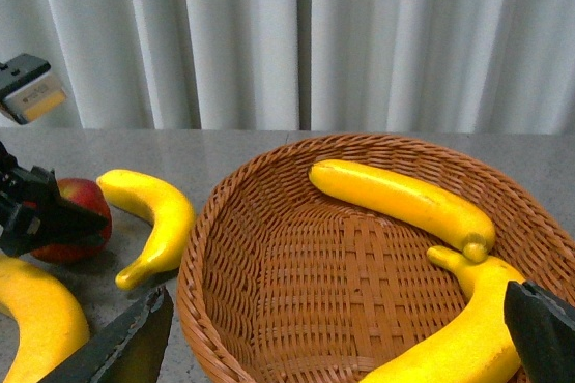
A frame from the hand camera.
Question: fingertips to the long yellow banana seen at (5,284), forward component along the tool axis only?
Options: 14.2 centimetres | 52.1 centimetres | 100.0 centimetres | 27.2 centimetres
Answer: 14.2 centimetres

Question: how far left-right is the long yellow banana seen at (5,284) relative to the hand
Options: 20.9 centimetres to the right | 20.9 centimetres to the left
Answer: 20.9 centimetres to the left

Question: How far is the wicker basket seen at (307,289) from the end effector fingertips?
Options: 5.1 centimetres | 43.5 centimetres | 10.5 centimetres | 21.3 centimetres
Answer: 21.3 centimetres

